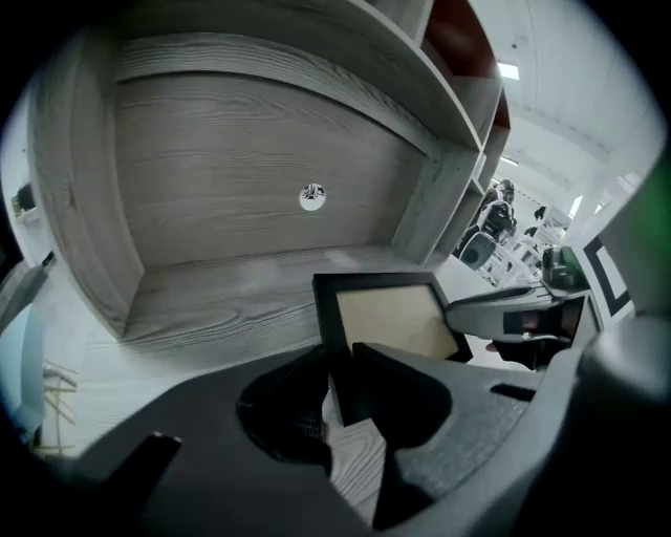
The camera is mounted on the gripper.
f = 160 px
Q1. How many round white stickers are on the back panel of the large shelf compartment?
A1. There is one round white sticker on the back panel.

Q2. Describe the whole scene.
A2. A gripper with black fingers is at a grey wood-grain shelf unit, with a black-bordered frame with a beige center in front of it. Another gripper-like device is at the right side of the frame. Behind it is a bright white room with ceiling lights and some cluttered equipment.

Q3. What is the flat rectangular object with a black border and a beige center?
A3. It looks like a picture frame.

Q4. How much deeper does pixel (x=381, y=256) sit in the image than the wooden shelf at pixel (x=209, y=299)? Answer in m.
A4. approx. 0.230 m

